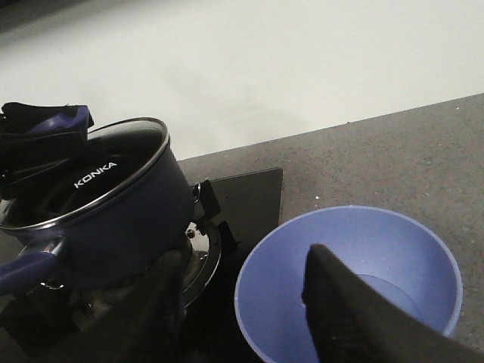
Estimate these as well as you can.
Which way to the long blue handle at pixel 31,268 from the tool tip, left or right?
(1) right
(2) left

2

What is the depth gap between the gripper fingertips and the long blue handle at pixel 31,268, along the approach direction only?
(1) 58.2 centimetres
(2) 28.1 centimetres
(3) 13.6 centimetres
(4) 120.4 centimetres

3

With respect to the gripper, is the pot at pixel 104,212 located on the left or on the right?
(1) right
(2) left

2

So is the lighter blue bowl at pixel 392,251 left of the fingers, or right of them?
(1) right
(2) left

1

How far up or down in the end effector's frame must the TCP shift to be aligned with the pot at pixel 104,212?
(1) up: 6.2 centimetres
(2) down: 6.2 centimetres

2

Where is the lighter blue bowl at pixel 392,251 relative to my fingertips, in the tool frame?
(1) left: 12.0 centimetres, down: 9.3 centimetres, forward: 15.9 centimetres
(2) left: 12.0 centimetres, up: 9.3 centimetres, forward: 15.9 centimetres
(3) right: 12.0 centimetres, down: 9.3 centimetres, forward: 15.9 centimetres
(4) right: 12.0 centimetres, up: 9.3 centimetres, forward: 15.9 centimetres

3

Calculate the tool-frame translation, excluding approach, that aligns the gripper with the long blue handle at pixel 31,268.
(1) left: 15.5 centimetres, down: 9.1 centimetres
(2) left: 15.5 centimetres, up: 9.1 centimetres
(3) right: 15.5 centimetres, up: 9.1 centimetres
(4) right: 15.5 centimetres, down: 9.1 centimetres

1

